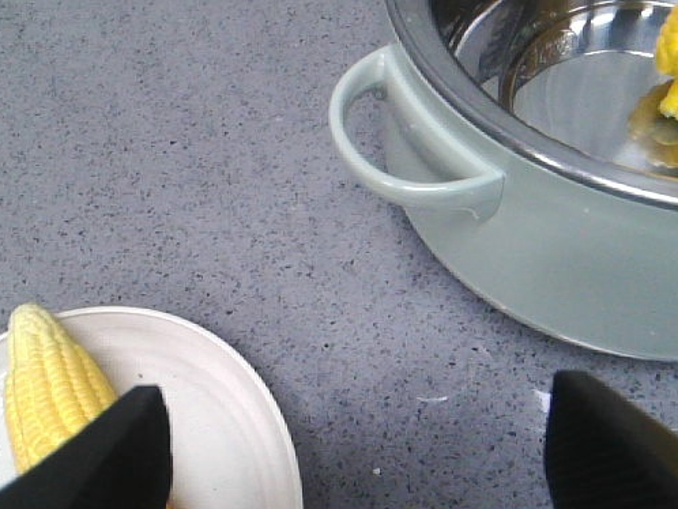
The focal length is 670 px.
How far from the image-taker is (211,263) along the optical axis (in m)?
0.358

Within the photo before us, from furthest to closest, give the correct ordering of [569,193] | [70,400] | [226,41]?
[226,41]
[70,400]
[569,193]

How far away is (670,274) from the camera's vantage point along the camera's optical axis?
0.216m

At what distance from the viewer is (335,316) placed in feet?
1.094

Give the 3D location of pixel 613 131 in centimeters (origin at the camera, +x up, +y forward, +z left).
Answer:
(6.1, 33.4, -13.6)

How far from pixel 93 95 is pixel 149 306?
0.156 metres

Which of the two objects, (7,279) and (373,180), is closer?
(373,180)

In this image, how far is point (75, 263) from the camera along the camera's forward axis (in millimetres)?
368

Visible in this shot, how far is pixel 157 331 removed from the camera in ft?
1.048

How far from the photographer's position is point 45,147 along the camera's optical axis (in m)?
0.409

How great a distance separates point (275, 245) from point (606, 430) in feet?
0.892

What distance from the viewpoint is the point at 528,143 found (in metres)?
0.210

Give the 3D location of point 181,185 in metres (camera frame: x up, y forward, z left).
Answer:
(0.039, 0.384, 0.089)

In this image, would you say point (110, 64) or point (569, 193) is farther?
point (110, 64)

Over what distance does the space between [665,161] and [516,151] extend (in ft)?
0.493

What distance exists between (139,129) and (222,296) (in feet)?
0.420

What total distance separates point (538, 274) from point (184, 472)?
175 mm

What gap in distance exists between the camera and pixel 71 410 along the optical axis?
0.899 feet

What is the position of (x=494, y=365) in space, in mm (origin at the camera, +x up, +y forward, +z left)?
(-52, 312, -72)

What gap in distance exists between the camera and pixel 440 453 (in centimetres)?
29.7

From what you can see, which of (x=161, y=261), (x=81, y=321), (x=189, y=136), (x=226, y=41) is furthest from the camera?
(x=226, y=41)

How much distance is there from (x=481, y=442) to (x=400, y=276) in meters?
0.089

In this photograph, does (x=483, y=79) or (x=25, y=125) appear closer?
(x=483, y=79)
